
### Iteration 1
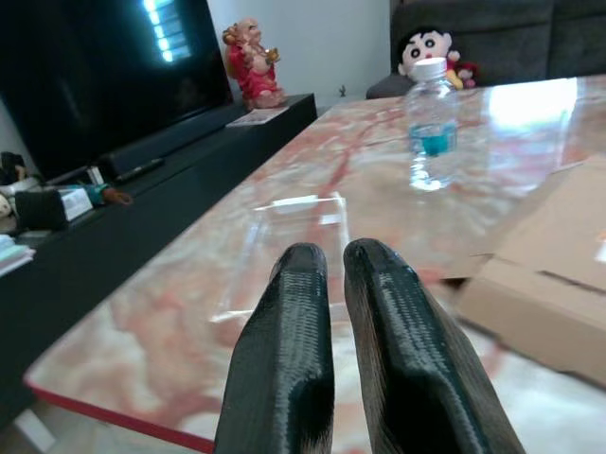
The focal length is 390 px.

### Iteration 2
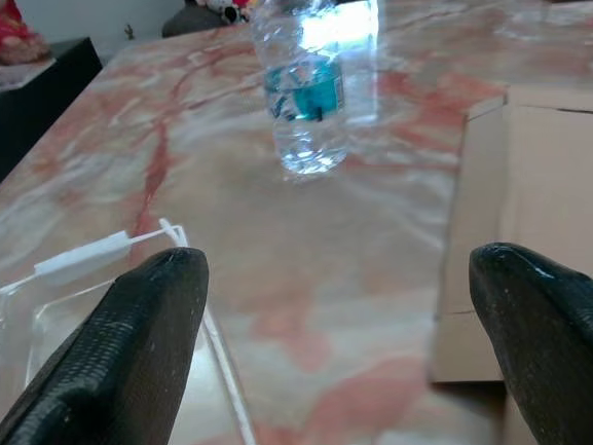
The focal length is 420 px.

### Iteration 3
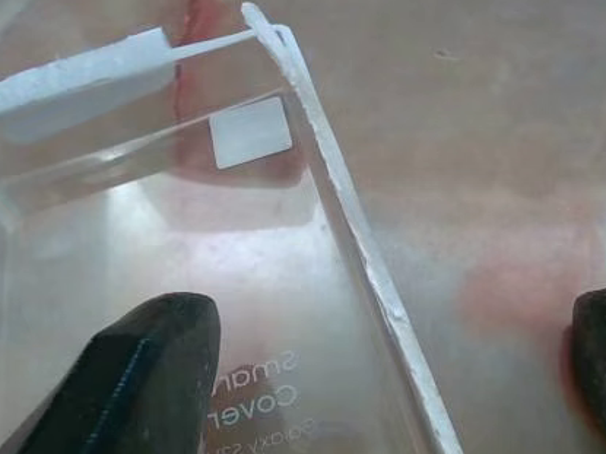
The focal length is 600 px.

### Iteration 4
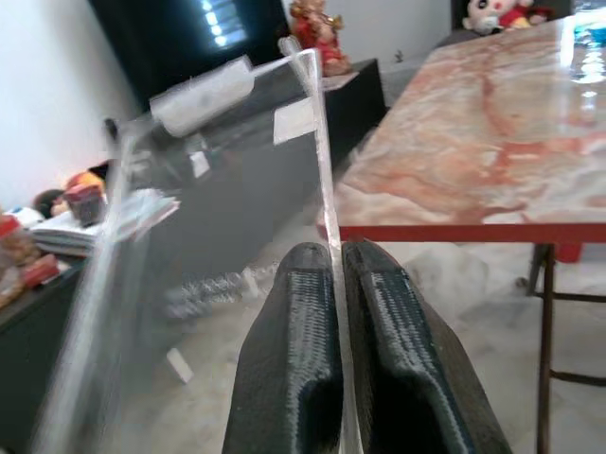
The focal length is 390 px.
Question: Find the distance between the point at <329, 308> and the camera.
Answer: 66mm

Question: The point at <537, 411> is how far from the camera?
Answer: 738mm

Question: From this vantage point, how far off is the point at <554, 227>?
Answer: 276mm

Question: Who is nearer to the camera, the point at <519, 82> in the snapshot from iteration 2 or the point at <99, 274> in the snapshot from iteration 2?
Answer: the point at <99, 274> in the snapshot from iteration 2

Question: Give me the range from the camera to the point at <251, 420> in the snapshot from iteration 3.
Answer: 104mm

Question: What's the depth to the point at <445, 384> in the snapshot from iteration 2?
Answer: 154mm

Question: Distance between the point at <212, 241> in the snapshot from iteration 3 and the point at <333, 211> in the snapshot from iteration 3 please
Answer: 27mm

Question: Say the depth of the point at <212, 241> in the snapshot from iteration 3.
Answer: 130mm

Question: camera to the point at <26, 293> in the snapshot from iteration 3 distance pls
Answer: 132mm

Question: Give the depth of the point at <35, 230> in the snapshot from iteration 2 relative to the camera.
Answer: 296mm

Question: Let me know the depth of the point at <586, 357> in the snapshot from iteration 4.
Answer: 873mm

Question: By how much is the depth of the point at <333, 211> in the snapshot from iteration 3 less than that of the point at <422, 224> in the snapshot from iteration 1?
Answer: 240mm

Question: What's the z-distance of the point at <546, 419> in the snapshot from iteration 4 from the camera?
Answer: 718mm

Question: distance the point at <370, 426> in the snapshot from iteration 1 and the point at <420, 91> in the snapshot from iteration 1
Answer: 373mm

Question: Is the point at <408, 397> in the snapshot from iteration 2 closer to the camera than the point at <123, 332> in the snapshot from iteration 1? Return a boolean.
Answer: true

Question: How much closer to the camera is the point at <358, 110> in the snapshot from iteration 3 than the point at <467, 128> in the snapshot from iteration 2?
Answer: 153mm

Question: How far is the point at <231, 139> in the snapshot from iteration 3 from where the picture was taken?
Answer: 147mm

